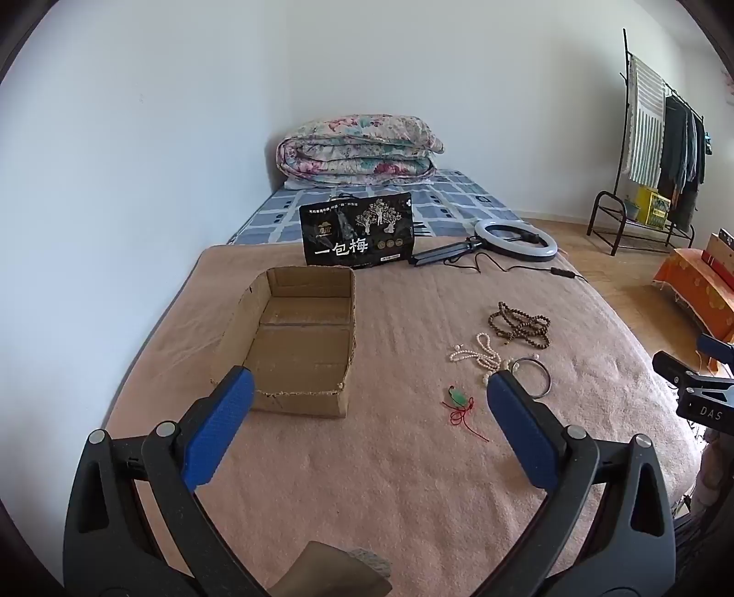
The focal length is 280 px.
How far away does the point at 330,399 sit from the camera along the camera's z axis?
28.4 cm

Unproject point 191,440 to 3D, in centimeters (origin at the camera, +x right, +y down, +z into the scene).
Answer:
(-5.1, 4.4, 6.2)

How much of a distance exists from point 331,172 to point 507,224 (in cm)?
76.9

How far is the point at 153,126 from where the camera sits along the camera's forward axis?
383 millimetres

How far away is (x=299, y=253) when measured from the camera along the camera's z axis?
0.658 m

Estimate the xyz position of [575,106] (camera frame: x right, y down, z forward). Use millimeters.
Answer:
(1494, -1321, 1293)

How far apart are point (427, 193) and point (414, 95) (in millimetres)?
785

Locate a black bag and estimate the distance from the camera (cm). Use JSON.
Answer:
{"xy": [358, 230], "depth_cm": 57.0}

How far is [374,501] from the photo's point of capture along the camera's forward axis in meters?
0.233

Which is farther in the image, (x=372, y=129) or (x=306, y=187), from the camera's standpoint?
(x=306, y=187)

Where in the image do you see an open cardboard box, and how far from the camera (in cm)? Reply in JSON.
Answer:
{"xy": [298, 340], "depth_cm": 42.2}

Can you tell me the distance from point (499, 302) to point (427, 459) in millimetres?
316

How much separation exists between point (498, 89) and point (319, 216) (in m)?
1.657

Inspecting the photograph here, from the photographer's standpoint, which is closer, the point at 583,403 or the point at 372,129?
the point at 583,403

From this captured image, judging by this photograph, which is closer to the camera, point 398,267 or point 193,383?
point 193,383

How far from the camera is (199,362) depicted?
37.9 centimetres

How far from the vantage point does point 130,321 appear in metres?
0.378

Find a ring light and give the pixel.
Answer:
(516, 239)

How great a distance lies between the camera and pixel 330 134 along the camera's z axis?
1058mm

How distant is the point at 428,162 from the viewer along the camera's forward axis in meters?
1.178
